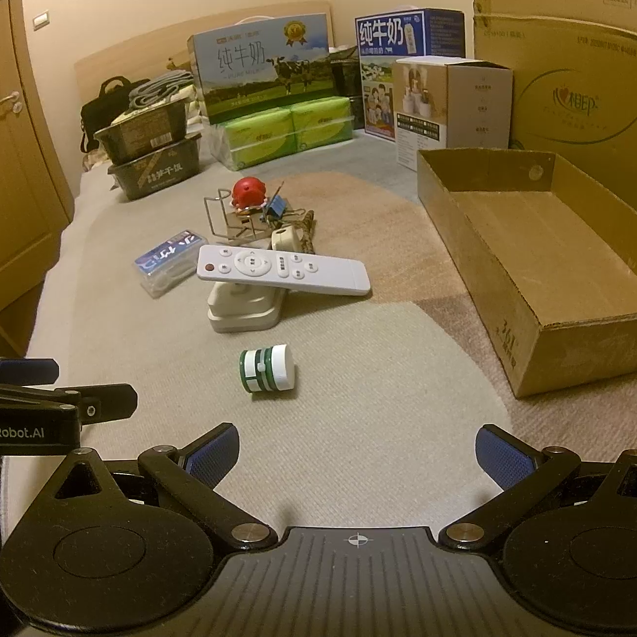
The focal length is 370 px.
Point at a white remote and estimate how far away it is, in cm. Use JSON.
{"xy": [282, 270], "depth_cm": 28.7}
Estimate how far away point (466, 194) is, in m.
0.451
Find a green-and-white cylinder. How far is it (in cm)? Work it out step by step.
Location: (265, 368)
Edge pixels: (264, 348), (270, 392)
Apparent size = √((270 − 264)² + (392 − 348)²) = 44 px
True size ≈ 3.0 cm
Distance from the camera = focal length × true size ÷ apparent size = 370 × 3.0 ÷ 44 = 25.2 cm
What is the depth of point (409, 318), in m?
0.296
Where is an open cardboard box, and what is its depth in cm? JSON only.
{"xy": [519, 314], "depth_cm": 21.0}
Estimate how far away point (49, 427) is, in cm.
10.5
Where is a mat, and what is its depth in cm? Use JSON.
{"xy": [358, 401], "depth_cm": 24.3}
